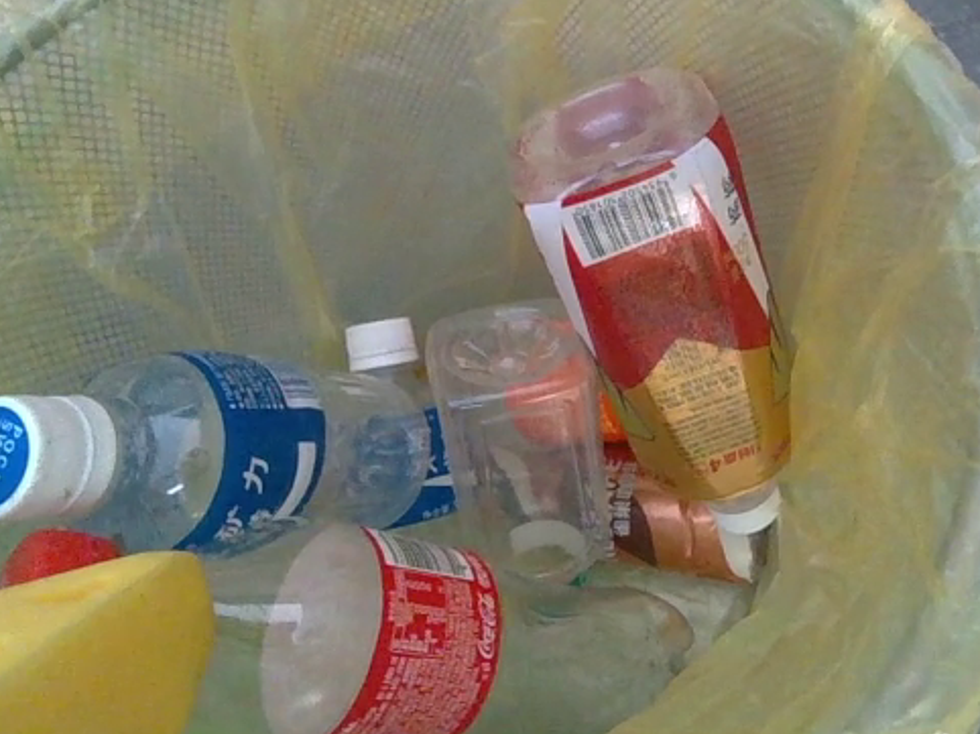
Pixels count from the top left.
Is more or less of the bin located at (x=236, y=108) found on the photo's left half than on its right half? more
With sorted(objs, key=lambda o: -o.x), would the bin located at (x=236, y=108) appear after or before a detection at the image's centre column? after
